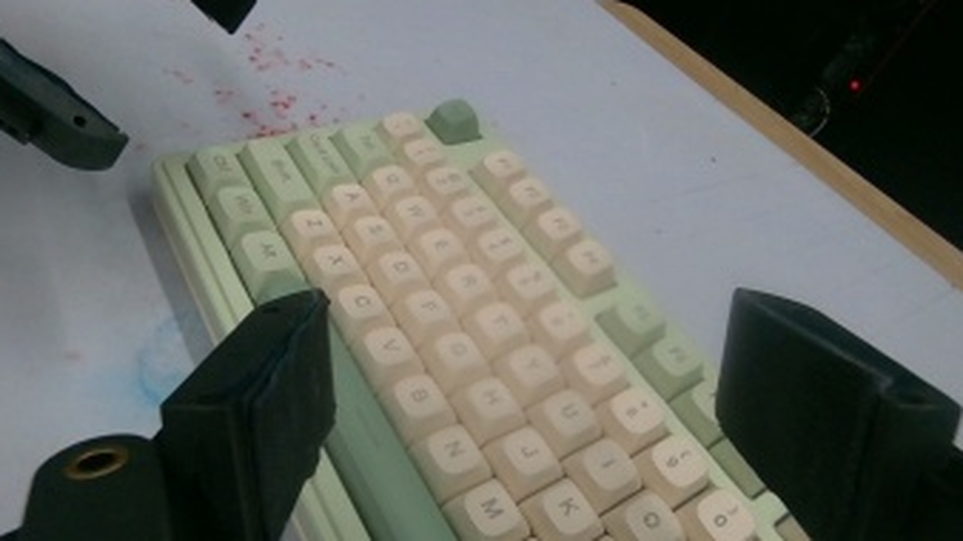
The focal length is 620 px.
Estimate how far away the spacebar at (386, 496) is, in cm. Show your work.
Real span ≈ 1.7 cm
Opposite edges: (359, 512), (418, 478)
Span in pixels = √((418 − 359)² + (512 − 478)²) = 68 px
Depth = focal length × real span ÷ span in pixels = 620 × 1.7 ÷ 68 = 15.5 cm
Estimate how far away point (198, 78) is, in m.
0.300
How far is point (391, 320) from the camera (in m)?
0.194
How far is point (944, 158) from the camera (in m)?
1.474
